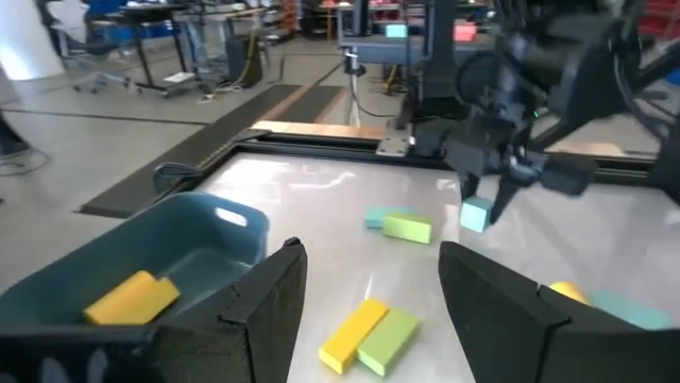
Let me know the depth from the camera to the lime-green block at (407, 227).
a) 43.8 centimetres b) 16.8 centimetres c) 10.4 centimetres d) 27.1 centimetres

a) 43.8 centimetres

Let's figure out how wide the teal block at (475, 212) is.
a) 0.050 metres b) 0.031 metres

b) 0.031 metres

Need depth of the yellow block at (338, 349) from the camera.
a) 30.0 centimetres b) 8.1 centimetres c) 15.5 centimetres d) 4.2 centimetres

a) 30.0 centimetres

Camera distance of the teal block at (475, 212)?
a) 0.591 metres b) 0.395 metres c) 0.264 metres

b) 0.395 metres

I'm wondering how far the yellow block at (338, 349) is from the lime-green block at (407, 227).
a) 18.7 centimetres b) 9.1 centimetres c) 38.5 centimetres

a) 18.7 centimetres

